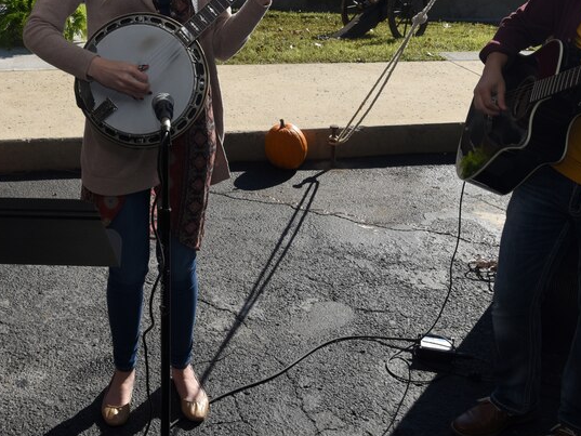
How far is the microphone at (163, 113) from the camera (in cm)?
289.3
